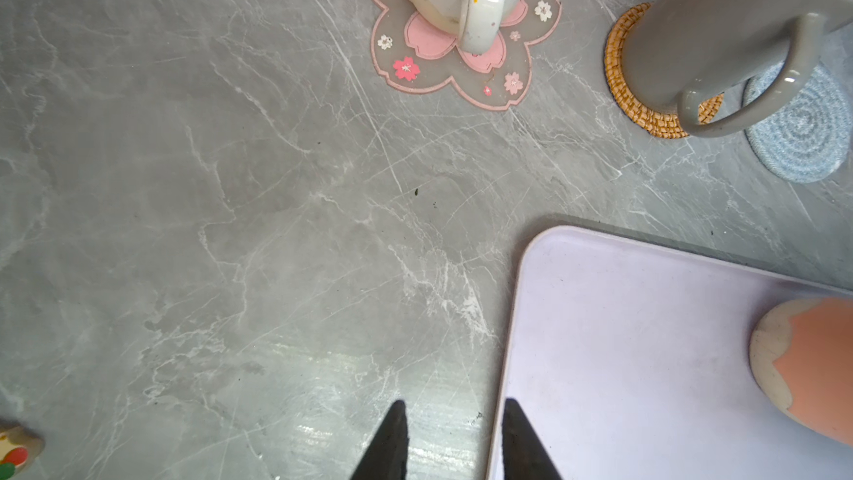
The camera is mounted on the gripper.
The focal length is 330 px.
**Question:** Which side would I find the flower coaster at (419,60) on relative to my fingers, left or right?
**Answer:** Left.

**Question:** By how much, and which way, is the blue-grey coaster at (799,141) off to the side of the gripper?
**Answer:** 29.6 cm to the right.

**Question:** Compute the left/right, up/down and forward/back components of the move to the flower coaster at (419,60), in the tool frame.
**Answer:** 2.2 cm to the left, 8.6 cm up, 20.4 cm forward.

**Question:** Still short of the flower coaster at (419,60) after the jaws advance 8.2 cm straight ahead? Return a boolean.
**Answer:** True

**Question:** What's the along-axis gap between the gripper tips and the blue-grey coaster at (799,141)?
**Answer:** Roughly 21.5 cm.

